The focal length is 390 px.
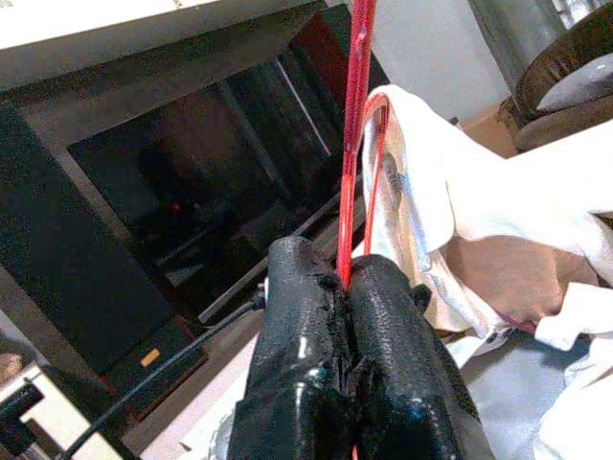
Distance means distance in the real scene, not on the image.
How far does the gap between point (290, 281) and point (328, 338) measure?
1.6 centimetres

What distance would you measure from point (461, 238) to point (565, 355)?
0.123 metres

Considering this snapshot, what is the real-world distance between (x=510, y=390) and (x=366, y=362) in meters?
0.286

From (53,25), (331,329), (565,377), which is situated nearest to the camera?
(331,329)

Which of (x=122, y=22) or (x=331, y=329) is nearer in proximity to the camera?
(x=331, y=329)

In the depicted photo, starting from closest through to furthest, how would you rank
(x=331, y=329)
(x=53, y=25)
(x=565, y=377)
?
1. (x=331, y=329)
2. (x=565, y=377)
3. (x=53, y=25)

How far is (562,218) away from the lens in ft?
0.860

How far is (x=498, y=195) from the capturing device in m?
0.255

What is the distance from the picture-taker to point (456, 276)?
0.935 feet

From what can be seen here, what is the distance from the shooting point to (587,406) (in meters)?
0.213

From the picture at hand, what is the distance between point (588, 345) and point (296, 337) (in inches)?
12.14

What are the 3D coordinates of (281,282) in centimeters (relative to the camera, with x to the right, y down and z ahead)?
(-0.4, 1.1, 7.5)

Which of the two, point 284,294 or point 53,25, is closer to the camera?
point 284,294

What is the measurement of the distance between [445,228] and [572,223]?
94mm

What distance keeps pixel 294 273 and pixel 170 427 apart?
43.13 inches

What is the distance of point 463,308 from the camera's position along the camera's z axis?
28.2 centimetres

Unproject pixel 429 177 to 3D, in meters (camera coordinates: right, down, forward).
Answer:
(0.081, -0.033, 0.249)

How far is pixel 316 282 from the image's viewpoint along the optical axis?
73 mm

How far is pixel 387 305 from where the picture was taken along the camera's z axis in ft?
0.229

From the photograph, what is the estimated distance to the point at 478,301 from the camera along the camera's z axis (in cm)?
29.3

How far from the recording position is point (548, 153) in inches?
25.11

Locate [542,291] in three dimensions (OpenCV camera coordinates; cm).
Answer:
(16.5, 4.4, 26.5)

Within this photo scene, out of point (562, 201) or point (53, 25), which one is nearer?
point (562, 201)
